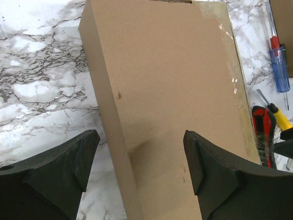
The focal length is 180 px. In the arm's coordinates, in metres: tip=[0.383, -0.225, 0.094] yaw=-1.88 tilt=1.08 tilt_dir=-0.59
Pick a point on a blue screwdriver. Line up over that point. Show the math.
Blue screwdriver: at (279, 69)
Going straight down, the gripper lands at: (133, 135)
Offset right in the picture ≈ 0.356 m
Offset up in the picture ≈ 0.143 m
Picture right, in the arm's axes = (cos(yaw), sin(yaw)) = (cos(-1.88), sin(-1.88)) = (-0.304, -0.953)
Picture up, in the arm's axes = (-sin(yaw), cos(yaw)) = (0.953, -0.304)
Move = offset right * picture right + offset up * picture up = 0.356 * (-0.304, -0.953) + 0.143 * (0.953, -0.304) = (0.028, -0.383) m
Target = tip + move = (0.383, -0.225) + (0.028, -0.383) = (0.411, -0.608) m
Distance to move = sqrt(0.028^2 + (-0.383)^2) = 0.384 m
Lined up before moving (within 0.02 m)? 0.384 >= 0.02, so no
